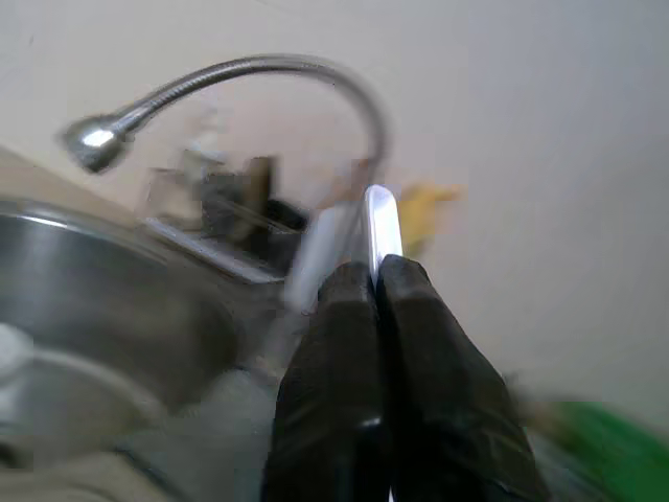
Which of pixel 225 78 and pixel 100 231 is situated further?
pixel 100 231

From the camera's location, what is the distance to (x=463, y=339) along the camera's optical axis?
6.7 centimetres

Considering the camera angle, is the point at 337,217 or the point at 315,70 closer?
the point at 315,70

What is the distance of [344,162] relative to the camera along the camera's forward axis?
1.692 ft

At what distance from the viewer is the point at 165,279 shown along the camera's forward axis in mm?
469

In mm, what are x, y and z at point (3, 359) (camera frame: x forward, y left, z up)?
(418, 329, -113)

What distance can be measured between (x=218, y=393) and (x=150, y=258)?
0.25 m

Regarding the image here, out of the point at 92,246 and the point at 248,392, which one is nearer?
the point at 248,392

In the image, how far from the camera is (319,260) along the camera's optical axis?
0.47m

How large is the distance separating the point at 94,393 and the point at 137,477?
0.32 m

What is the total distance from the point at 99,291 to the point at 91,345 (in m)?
0.06

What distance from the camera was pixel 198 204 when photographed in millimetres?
526

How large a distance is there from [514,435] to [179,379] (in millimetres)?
437

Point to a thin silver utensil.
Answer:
[382, 224]

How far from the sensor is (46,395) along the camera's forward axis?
1.407ft

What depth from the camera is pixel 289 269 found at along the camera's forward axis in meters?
0.49

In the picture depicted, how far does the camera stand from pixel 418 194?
1.559 feet

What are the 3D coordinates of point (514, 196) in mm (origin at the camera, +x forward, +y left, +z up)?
(466, -198, 54)
